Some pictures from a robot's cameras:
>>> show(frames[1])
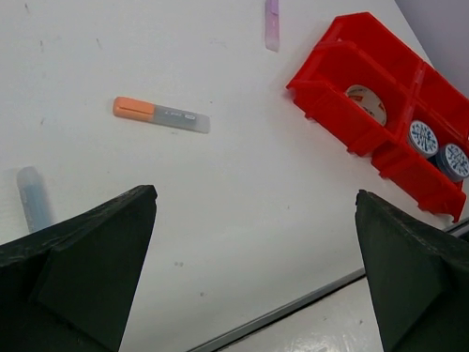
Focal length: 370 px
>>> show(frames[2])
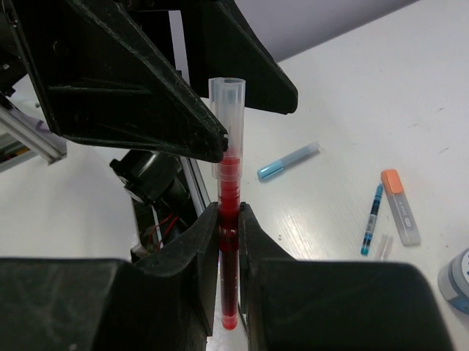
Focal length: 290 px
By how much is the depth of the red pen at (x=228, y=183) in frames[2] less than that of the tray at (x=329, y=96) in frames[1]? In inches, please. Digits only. 16.4
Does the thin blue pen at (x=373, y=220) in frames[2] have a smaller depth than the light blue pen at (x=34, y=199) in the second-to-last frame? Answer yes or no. No.
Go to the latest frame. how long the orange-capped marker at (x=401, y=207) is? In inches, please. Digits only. 4.5
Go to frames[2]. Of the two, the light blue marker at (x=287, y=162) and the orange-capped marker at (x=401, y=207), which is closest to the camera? orange-capped marker
